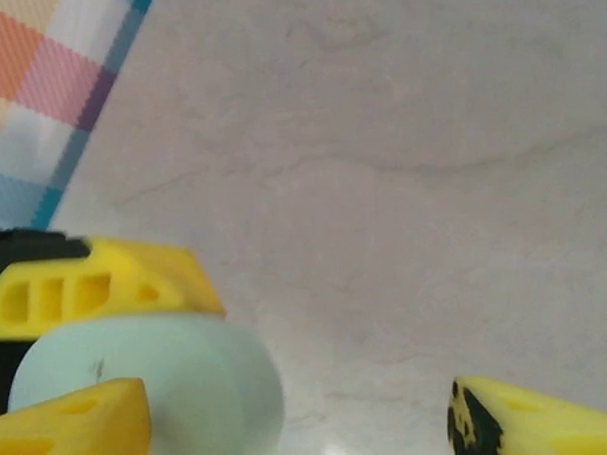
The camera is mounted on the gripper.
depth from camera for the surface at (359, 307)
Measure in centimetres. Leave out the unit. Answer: 42.5
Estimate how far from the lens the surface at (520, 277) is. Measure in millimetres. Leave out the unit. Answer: 371
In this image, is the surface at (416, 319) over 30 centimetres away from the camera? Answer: yes
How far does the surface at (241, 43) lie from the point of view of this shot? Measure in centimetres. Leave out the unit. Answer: 54.0
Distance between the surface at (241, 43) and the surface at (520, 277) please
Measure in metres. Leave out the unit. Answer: 0.356
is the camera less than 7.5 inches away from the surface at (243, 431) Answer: yes
